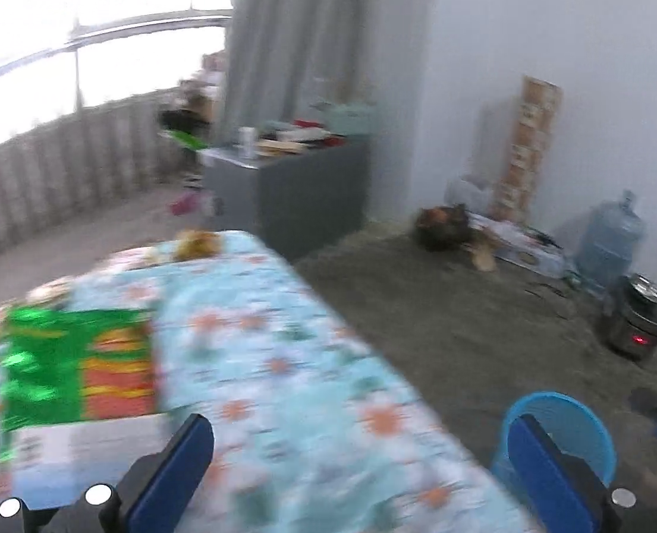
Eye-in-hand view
what depth is the spot at (541, 47) at
4.2 ft
What's nearer the camera in this picture, the spot at (547, 137) or the spot at (616, 342)?
the spot at (616, 342)
am i right that the spot at (326, 255) is further from camera than the spot at (509, 377)
(Y/N)
Y
I'm checking: the spot at (315, 461) further than 2 ft from the camera? (Y/N)
N
How far is the spot at (504, 210) from where the picture was taken?
5.2 ft
